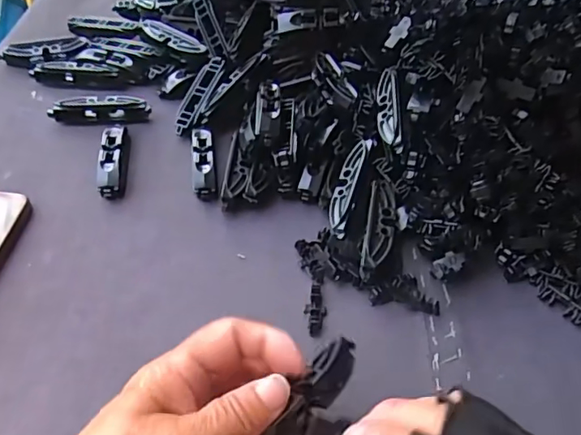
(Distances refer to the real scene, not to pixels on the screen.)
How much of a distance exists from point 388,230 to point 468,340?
8.6cm

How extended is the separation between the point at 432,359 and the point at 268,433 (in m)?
0.135

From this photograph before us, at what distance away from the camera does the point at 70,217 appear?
39.1 centimetres

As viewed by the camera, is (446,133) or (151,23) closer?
(446,133)

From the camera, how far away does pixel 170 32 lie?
496 millimetres

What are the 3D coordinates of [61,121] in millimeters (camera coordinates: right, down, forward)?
(-194, -81, 451)

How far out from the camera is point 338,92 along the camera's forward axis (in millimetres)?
414

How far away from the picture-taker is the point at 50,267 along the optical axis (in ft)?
1.182

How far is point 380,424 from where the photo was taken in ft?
0.682

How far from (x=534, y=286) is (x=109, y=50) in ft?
1.364

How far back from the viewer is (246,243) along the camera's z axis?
0.383 m

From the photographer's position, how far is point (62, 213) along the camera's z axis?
1.289 ft

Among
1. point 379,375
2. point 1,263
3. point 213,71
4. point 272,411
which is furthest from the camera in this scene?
point 213,71

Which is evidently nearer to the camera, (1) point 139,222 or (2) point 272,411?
(2) point 272,411

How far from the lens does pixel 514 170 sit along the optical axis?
352 mm

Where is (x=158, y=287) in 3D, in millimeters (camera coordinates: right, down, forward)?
(-88, 47, 355)

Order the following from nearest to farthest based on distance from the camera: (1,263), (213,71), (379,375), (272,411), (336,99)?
(272,411) → (379,375) → (1,263) → (336,99) → (213,71)

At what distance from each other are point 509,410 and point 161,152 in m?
0.315

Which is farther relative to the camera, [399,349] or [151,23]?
[151,23]

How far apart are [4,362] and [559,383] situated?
1.078 ft

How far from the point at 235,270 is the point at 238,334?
12.2 centimetres

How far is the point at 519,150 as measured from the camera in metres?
0.354

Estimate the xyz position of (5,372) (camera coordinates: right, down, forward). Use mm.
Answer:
(-167, 91, 311)
